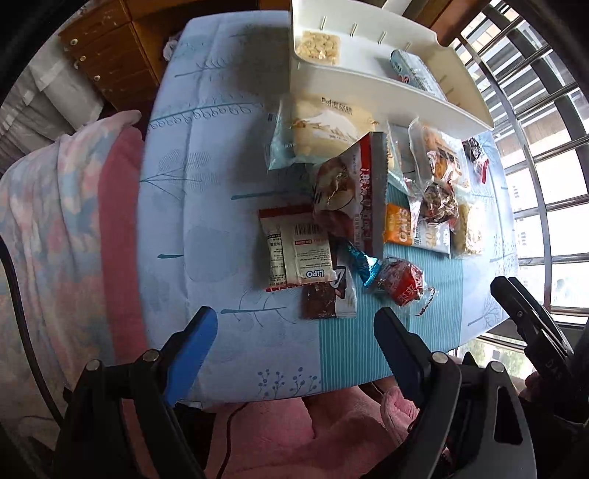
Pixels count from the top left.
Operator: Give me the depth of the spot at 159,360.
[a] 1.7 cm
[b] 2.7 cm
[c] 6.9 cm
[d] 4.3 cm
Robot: [c]
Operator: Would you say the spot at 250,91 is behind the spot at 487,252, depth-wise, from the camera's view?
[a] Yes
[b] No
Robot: [b]
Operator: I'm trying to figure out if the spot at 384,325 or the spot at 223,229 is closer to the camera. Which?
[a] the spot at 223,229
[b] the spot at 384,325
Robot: [b]
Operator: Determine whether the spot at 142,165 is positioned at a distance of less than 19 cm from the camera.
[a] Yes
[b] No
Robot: [b]
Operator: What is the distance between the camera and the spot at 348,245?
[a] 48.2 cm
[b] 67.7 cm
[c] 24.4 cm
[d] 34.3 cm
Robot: [c]
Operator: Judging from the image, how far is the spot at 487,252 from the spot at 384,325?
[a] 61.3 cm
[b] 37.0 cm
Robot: [b]
